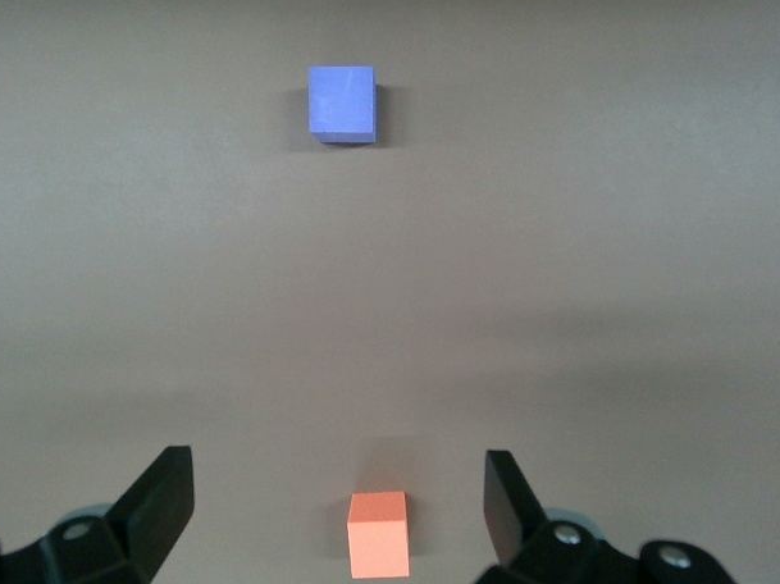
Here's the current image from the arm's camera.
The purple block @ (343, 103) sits three hundred sixty-nine millimetres from the gripper's fingertips.
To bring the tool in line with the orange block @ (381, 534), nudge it right.
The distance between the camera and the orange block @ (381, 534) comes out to five hundred ten millimetres.
